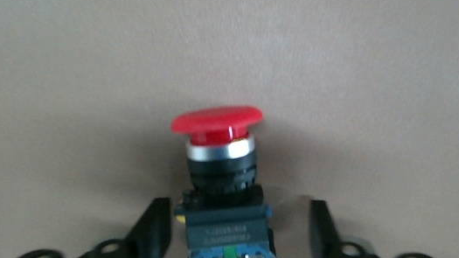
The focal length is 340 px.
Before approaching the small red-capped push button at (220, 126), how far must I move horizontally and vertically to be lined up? left: 0.3 inches, then up: 2.0 inches
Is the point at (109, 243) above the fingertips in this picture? no
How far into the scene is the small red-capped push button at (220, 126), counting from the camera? 5.2 inches
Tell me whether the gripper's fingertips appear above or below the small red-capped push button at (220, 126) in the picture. below
